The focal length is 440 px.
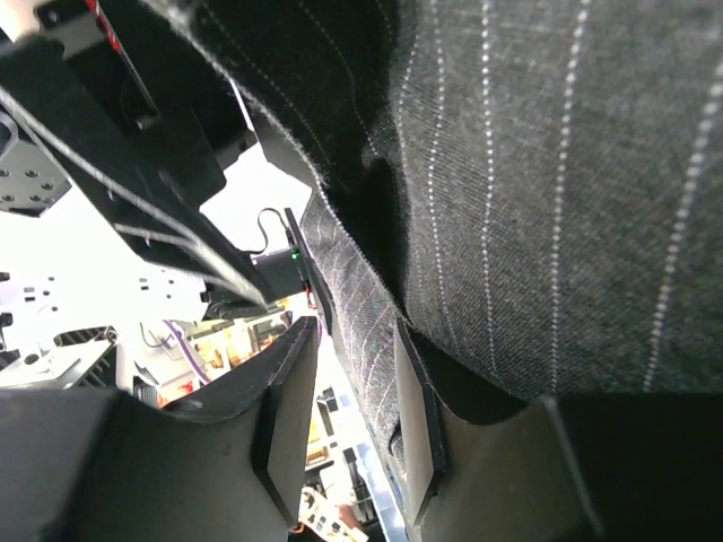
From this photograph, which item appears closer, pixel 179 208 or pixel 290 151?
pixel 179 208

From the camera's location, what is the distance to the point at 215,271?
0.201m

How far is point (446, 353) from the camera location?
10.5cm

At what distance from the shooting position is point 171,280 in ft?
1.679

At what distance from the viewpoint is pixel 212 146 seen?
0.762 feet

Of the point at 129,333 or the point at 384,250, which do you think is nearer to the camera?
the point at 384,250

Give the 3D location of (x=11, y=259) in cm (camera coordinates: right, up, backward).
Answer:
(-35.0, 1.1, -43.5)

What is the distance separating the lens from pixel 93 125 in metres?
0.160

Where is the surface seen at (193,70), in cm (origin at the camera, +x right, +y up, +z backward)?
(-7.7, 9.1, -19.9)

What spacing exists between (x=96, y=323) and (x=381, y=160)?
0.477m

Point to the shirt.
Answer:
(542,169)

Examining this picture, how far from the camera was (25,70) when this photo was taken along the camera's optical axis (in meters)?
0.144

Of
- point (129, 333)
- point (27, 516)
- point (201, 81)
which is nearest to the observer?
point (27, 516)

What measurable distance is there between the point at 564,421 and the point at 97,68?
0.212 meters

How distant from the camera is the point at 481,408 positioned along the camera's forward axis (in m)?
0.072

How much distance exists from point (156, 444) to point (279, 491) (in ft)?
0.157

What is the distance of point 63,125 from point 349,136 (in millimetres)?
109

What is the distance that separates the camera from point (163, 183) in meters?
0.172
